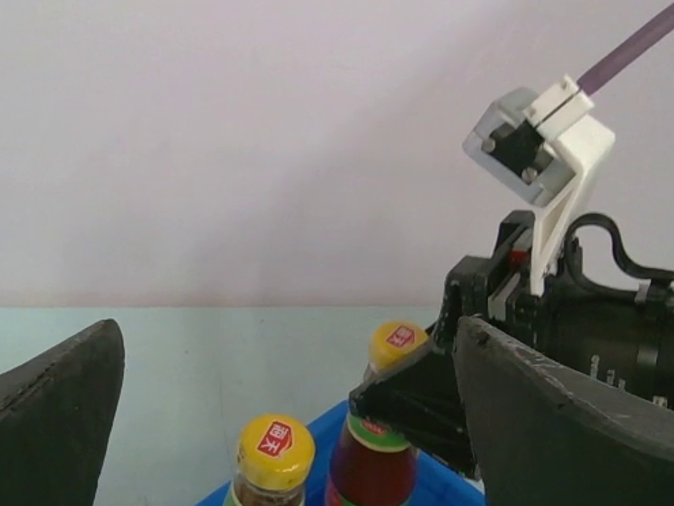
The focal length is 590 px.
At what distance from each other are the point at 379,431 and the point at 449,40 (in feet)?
1.23

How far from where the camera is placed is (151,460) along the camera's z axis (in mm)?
446

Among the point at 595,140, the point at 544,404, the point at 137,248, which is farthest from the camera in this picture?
the point at 137,248

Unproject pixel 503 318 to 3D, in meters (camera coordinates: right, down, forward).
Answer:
(0.063, 0.025, 0.228)

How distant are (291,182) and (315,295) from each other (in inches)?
5.72

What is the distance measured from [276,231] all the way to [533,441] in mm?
513

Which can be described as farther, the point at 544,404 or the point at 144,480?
the point at 144,480

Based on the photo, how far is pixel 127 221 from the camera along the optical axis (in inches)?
21.76

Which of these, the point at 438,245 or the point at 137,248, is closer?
the point at 137,248

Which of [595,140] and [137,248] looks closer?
[595,140]

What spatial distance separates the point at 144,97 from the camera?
497 millimetres

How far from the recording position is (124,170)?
1.726 ft

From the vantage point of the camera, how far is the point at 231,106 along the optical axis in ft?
1.71

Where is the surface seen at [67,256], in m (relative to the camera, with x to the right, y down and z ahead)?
(-0.266, 0.003, 0.555)

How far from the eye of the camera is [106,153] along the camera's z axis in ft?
1.68

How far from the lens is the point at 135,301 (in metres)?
0.60

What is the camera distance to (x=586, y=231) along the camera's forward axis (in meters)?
0.71

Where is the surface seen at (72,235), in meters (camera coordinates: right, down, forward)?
(-0.256, -0.016, 0.545)

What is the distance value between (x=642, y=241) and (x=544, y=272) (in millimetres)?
588

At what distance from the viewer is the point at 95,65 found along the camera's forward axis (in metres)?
0.47

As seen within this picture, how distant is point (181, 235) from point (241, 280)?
0.277ft

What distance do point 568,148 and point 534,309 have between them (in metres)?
0.06

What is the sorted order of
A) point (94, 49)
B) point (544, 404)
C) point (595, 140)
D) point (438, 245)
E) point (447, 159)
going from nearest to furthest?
point (544, 404)
point (595, 140)
point (94, 49)
point (447, 159)
point (438, 245)
